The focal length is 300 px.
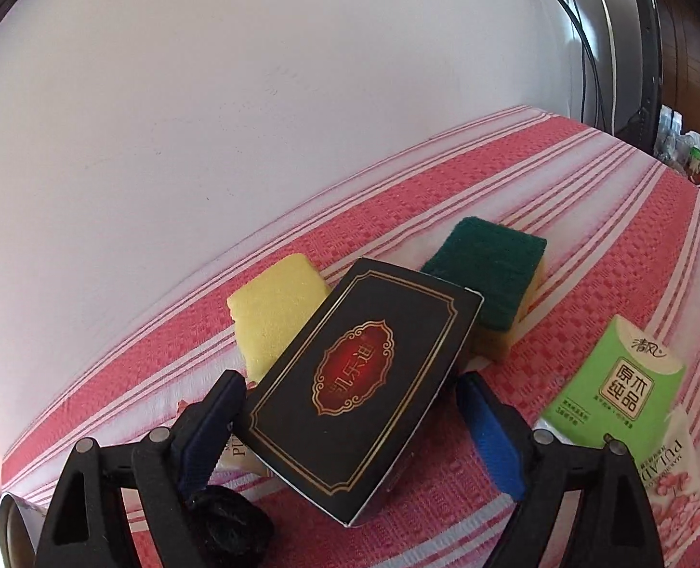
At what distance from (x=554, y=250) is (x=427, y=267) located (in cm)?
9.8

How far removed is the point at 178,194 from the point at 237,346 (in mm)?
144

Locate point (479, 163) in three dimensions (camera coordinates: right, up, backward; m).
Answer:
(0.124, 0.116, -0.251)

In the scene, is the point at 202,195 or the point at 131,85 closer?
the point at 131,85

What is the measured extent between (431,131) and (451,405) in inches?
11.54

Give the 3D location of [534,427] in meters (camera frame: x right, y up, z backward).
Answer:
(0.084, -0.064, -0.104)

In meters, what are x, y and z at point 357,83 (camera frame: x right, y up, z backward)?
(0.008, 0.187, -0.232)

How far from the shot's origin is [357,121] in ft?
0.846

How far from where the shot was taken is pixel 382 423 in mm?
88

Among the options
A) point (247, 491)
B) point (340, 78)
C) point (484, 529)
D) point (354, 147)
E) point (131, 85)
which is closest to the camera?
point (484, 529)

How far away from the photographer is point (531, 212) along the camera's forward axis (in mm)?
191

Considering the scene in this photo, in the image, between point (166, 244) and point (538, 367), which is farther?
point (166, 244)

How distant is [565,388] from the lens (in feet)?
0.294

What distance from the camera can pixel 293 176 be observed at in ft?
0.866

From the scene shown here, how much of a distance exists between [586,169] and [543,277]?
0.549 feet

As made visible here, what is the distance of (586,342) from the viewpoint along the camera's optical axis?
11.9cm

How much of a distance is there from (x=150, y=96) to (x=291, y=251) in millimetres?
179

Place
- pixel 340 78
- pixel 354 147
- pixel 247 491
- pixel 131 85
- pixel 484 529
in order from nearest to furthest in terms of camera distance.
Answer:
pixel 484 529 → pixel 247 491 → pixel 131 85 → pixel 340 78 → pixel 354 147

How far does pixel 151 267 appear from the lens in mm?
242

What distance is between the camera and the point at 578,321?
12.8 centimetres

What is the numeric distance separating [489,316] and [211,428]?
11.7 centimetres

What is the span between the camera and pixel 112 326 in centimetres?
24.7

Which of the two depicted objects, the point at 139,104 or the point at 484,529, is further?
the point at 139,104
